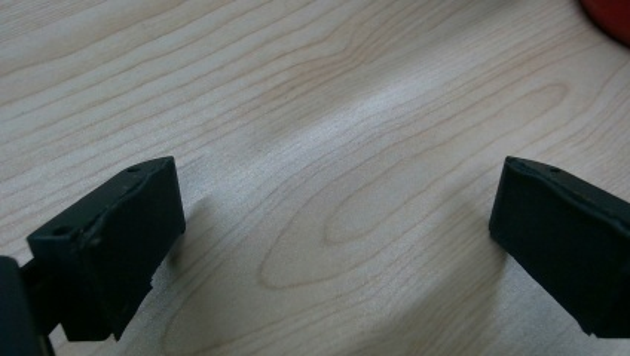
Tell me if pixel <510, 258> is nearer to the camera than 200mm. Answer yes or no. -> Yes.
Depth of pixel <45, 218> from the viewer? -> Approximately 9.7cm.
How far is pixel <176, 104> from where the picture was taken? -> Approximately 11.3cm.
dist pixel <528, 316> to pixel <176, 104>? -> Approximately 12.7cm.
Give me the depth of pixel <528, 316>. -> Approximately 8.8cm.
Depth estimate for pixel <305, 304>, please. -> Approximately 8.8cm.
